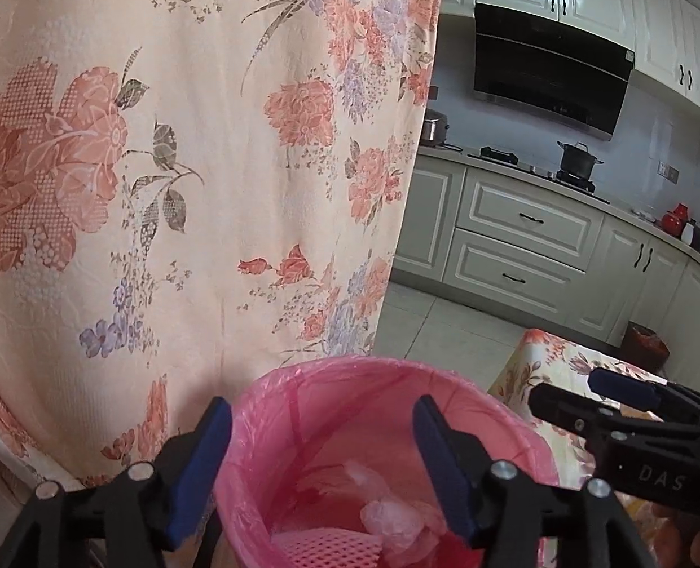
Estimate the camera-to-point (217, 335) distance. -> Maybe 28.7 cm.
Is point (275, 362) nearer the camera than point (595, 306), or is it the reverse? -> Point (275, 362) is closest.
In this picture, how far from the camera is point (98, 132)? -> It's about 11.7 cm away.
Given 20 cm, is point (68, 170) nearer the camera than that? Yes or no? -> Yes
